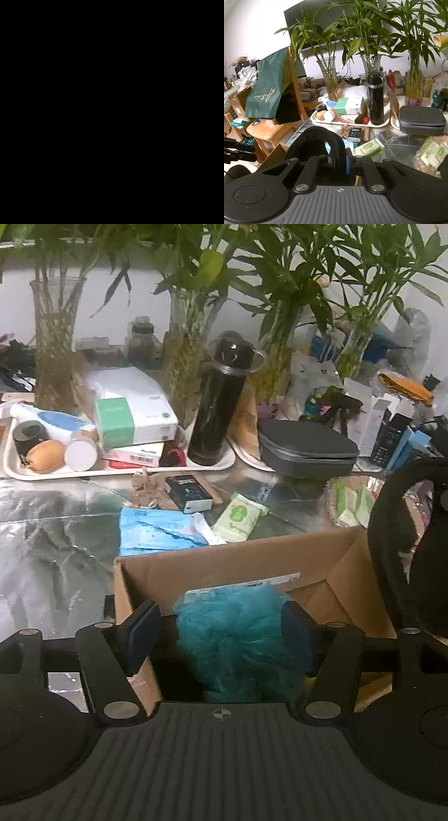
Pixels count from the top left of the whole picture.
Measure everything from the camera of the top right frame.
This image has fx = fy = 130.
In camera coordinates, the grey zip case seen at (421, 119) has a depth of 16.7 inches.
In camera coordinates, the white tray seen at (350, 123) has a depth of 24.1 inches.
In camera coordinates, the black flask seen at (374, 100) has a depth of 20.5 inches.
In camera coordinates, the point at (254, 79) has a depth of 40.1 inches.
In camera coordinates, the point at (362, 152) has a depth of 17.6 inches.
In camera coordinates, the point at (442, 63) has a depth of 28.7 inches.
